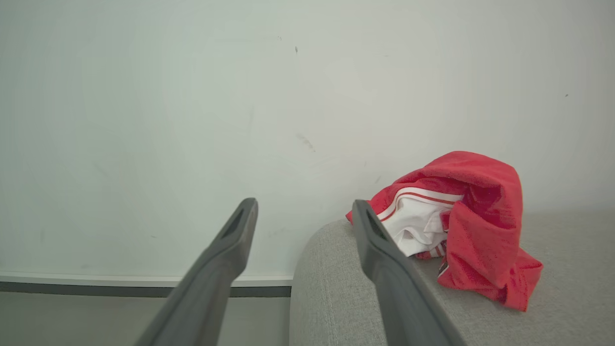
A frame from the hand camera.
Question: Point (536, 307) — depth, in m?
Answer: 0.207 m

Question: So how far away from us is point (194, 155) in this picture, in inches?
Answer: 19.1 in

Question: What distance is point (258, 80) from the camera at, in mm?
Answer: 443 mm

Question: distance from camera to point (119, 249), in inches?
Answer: 22.0 in

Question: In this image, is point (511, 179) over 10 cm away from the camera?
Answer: Yes

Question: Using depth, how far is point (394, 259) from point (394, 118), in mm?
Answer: 453 mm

